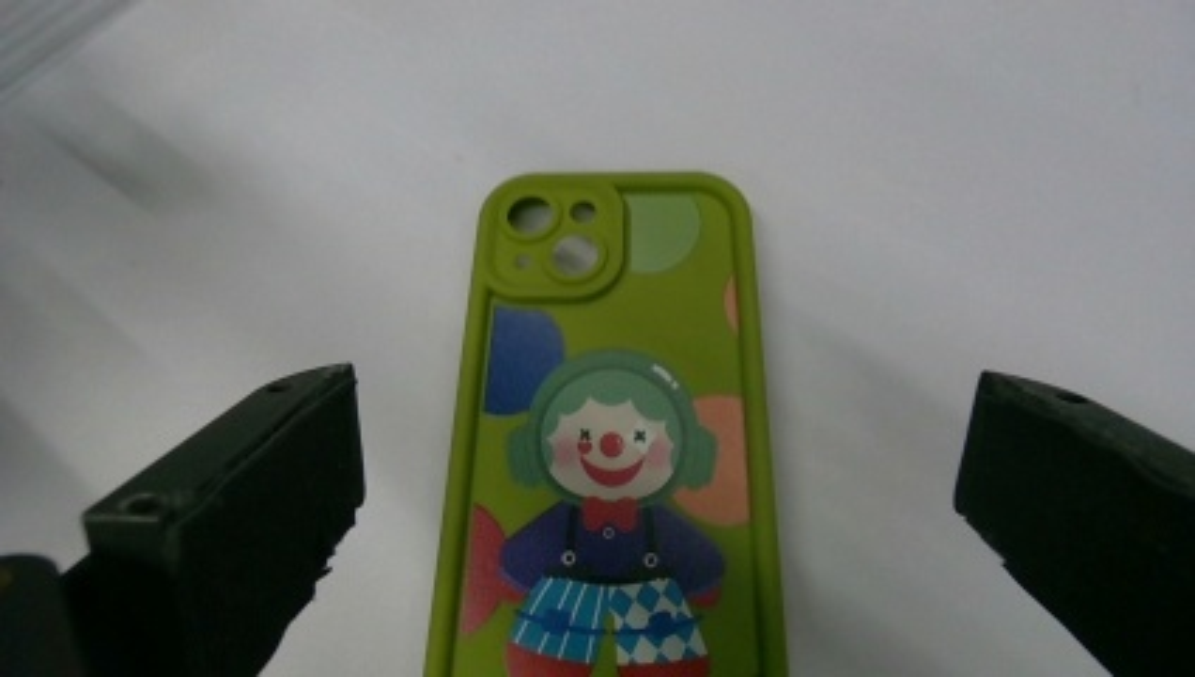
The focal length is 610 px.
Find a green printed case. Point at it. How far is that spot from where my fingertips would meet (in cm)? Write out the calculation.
Where the fingertips would meet: at (645, 374), depth ≈ 11.2 cm
Green printed case: at (607, 576), depth ≈ 13.3 cm
Ahead = object depth - fingertip depth = 13.3 - 11.2 = 2.1 cm
Right of the fingertips ≈ -0.7 cm
Down from the fingertips ≈ 4.5 cm
Distance = √(ahead² + right² + down²) = √(2.1² + (-0.7)² + 4.5²) = 5.0 cm
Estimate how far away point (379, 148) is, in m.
0.20
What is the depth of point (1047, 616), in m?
0.13
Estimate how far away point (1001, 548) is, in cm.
8.3
